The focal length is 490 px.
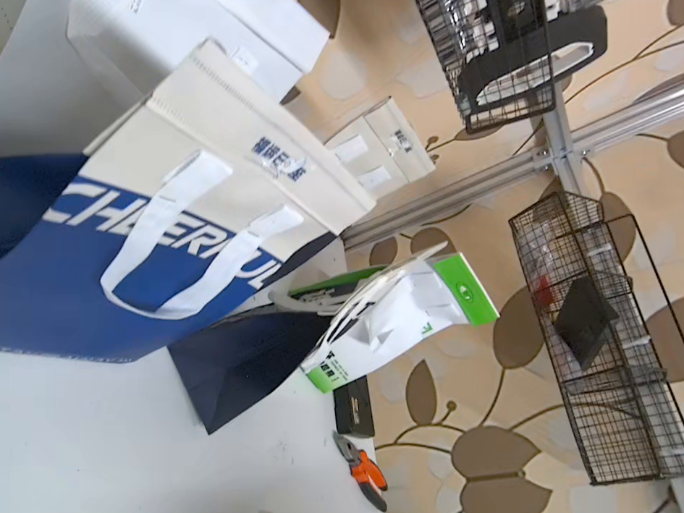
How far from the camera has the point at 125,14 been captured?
0.316 meters

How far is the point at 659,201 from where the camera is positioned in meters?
0.844

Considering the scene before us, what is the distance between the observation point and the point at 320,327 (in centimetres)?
41.8

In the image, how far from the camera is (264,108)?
9.31 inches

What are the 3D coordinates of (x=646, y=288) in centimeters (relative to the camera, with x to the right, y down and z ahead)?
(44.0, 4.9, 80.4)

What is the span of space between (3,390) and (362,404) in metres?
0.565

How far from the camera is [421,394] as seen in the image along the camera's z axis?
2.979 ft

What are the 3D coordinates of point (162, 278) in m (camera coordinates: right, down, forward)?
(-0.125, 0.015, 0.320)

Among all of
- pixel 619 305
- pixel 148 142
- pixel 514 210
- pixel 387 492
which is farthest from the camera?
pixel 514 210

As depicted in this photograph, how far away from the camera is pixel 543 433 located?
80.4cm

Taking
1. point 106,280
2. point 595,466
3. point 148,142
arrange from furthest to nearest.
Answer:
point 595,466 → point 106,280 → point 148,142

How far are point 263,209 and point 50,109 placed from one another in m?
0.165

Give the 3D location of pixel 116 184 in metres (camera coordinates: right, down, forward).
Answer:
(-0.113, -0.033, 0.230)

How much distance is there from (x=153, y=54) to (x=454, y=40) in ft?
0.885

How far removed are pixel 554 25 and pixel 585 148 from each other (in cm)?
47.2

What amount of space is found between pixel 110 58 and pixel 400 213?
0.748 metres

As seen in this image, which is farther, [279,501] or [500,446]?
[500,446]

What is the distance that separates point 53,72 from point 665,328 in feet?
2.707

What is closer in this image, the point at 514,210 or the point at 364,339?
the point at 364,339

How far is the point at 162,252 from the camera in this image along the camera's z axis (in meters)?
0.297

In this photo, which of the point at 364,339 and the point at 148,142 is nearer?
the point at 148,142

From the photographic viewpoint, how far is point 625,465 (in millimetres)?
694

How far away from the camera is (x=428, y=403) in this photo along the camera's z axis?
0.896m
